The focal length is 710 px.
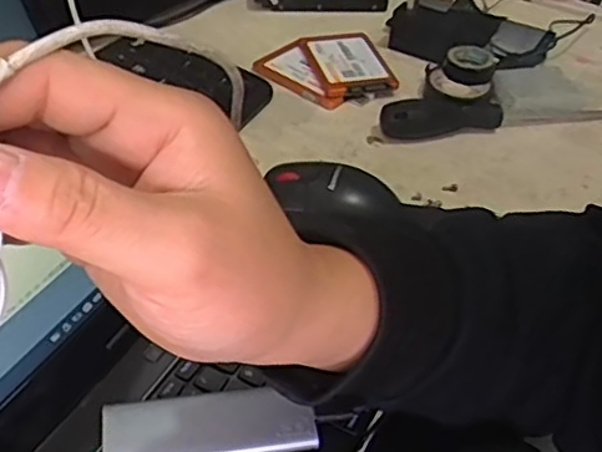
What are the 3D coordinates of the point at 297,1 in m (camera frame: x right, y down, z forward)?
(-0.004, -0.235, 0.746)

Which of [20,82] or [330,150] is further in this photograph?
[330,150]

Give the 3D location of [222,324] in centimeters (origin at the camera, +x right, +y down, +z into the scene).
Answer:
(-2.2, 2.7, 19.7)

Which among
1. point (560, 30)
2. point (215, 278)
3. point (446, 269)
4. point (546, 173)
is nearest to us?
point (215, 278)

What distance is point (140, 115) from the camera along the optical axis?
0.199 meters

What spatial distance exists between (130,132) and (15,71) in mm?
34

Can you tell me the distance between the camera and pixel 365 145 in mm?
588

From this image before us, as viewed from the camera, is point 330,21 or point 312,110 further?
point 330,21

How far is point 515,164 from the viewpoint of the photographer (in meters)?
0.567

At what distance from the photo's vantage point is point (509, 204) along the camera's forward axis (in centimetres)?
53.7

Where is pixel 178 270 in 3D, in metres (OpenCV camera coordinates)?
(-0.032, 0.012, 0.183)

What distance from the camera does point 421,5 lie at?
26.95 inches

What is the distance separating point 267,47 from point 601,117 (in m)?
0.320

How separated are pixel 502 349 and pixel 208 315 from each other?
161 millimetres

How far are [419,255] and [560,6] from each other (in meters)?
0.565

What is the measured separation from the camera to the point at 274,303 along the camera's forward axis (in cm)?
20.6

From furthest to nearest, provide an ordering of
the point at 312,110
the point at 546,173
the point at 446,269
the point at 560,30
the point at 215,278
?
the point at 560,30 > the point at 312,110 > the point at 546,173 > the point at 446,269 > the point at 215,278

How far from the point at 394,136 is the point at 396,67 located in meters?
0.124

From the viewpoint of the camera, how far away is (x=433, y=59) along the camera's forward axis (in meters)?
0.680

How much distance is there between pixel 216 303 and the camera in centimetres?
19.2

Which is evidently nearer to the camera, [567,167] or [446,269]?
[446,269]

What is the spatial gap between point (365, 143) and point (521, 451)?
29.9 cm

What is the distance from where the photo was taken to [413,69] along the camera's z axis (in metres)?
0.680
